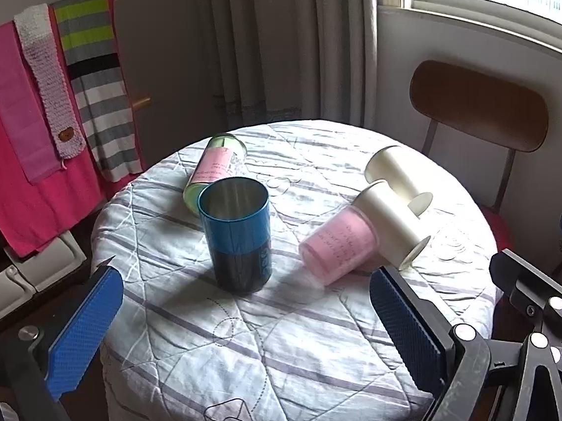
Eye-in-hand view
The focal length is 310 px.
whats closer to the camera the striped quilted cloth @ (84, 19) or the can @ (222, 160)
can
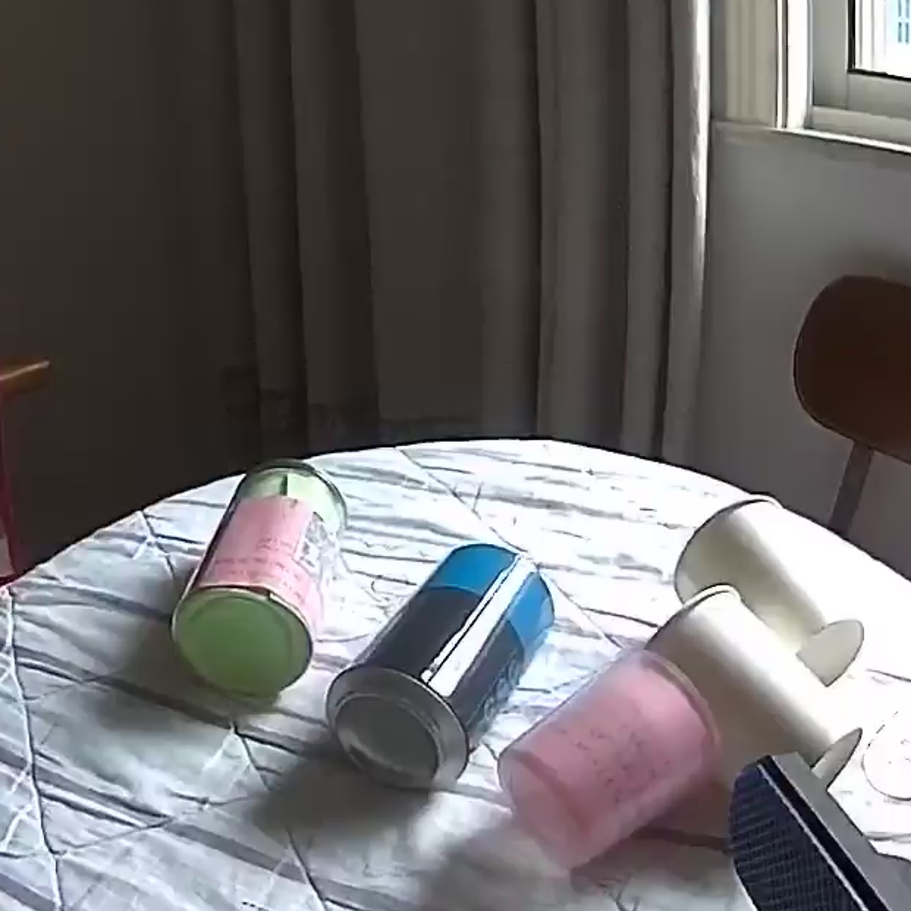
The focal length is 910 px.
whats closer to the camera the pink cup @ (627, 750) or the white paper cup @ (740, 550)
pink cup
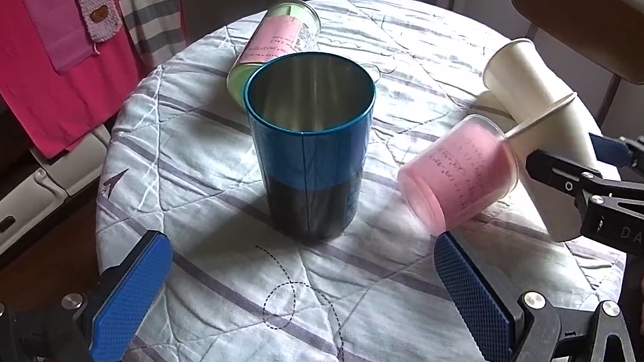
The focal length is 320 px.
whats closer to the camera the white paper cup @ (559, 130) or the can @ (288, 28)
white paper cup
